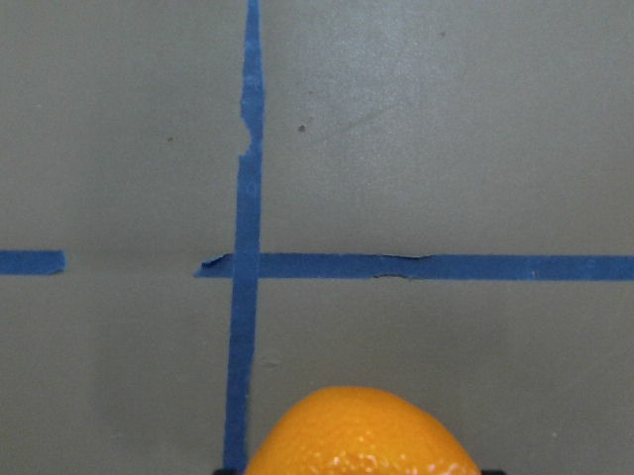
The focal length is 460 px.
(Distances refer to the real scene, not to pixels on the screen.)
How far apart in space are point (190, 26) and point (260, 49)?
33 mm

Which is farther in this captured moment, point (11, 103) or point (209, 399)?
point (11, 103)

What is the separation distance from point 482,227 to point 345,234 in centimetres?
5.4

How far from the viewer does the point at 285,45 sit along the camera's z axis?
0.20m

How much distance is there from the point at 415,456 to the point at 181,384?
3.49 inches

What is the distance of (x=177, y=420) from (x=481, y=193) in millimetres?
146

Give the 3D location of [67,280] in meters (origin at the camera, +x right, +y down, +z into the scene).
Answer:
(-0.098, 0.017, 0.179)

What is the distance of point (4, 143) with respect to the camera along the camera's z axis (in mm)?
190

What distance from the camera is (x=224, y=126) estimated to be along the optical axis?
19.0 cm

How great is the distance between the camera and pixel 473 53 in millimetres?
194

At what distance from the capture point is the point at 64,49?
198 millimetres

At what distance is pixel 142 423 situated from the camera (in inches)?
6.67

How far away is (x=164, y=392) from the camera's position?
6.74 inches

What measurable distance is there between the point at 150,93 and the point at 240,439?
0.14 m

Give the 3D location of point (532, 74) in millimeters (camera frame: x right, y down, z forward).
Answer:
(90, -68, 192)

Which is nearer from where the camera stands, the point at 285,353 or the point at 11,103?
the point at 285,353

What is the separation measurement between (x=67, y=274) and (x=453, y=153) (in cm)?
16.1

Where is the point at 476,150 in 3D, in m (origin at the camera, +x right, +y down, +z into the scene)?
(0.065, -0.035, 0.186)

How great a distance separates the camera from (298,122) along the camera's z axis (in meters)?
0.19

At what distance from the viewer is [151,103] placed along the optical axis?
0.631 feet
